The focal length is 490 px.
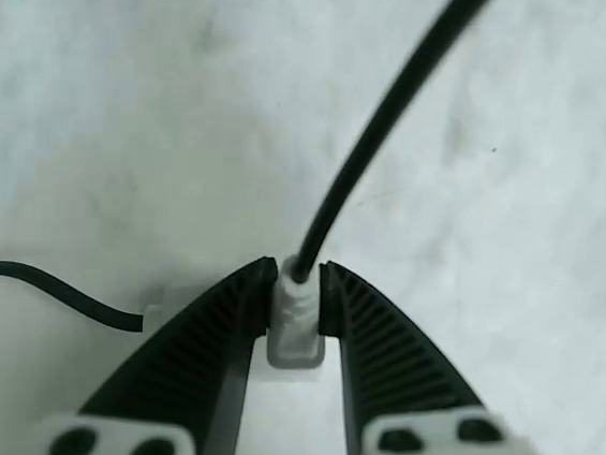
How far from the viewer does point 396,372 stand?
9.4cm

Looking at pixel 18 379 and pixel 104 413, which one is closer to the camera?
pixel 104 413

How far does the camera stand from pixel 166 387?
0.089 metres

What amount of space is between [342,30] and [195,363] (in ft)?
0.314

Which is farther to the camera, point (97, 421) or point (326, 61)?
point (326, 61)

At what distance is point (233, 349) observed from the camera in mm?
101

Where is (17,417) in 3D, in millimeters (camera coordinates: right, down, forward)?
(-101, 68, 176)

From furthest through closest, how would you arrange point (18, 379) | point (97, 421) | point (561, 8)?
point (18, 379) → point (561, 8) → point (97, 421)

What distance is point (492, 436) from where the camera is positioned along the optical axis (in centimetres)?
7.8

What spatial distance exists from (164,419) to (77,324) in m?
0.098

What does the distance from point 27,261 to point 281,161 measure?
9.0 centimetres

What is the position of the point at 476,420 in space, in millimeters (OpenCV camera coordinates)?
(28, 31, 81)

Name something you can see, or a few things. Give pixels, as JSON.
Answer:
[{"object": "small white plastic two-prong plug", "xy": [294, 331]}]

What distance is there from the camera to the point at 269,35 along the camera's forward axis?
0.137m

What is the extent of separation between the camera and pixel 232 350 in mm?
100

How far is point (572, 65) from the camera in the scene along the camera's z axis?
0.132 metres

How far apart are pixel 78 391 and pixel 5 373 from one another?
2.7 cm

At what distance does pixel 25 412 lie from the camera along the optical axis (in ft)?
0.574
